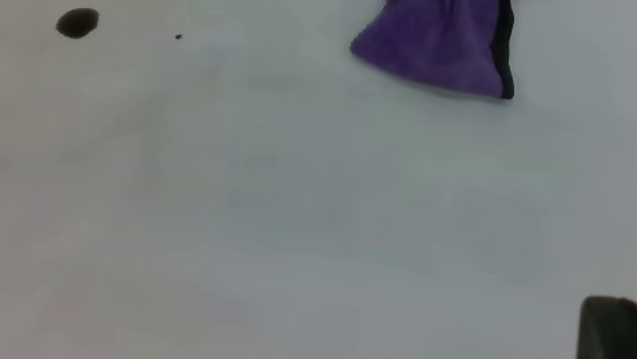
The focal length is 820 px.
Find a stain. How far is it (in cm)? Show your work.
Location: (78, 22)
Endpoints: (59, 32), (97, 13)
Size in pixels = sqrt((97 - 59)^2 + (32 - 13)^2) = 42 px
Real size ≈ 2.8 cm
Depth = focal length * real size / size in pixels = 820 * 2.8 / 42 = 54.7 cm
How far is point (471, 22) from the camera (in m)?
0.563
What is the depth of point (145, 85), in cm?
55.2
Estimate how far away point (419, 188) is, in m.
0.515
